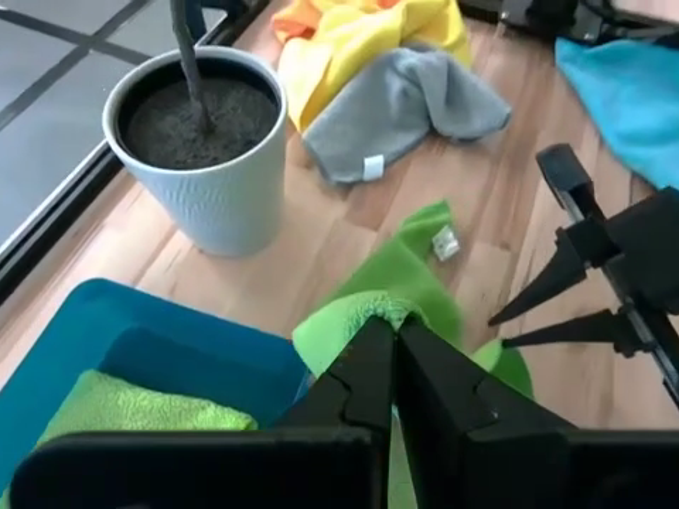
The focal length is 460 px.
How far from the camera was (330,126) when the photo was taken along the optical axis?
471 mm

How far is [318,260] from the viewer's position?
430 millimetres

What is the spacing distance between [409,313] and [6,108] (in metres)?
2.252

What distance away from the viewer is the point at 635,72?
21.80 inches

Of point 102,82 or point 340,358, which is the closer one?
point 340,358

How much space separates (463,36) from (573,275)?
387 millimetres

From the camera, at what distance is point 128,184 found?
47.9 centimetres

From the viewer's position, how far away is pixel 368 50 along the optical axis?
0.487 metres

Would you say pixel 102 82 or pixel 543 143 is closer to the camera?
pixel 543 143

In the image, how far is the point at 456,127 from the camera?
486mm

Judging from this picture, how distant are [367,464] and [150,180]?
31.7 centimetres

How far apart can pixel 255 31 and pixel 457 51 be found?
0.264m

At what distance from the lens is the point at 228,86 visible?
1.243 feet

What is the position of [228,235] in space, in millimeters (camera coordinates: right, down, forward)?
(-93, -16, 392)

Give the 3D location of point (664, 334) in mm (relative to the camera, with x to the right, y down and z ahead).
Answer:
(186, 46, 252)

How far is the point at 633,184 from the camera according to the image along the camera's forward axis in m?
0.475

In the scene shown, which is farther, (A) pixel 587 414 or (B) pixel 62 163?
(B) pixel 62 163
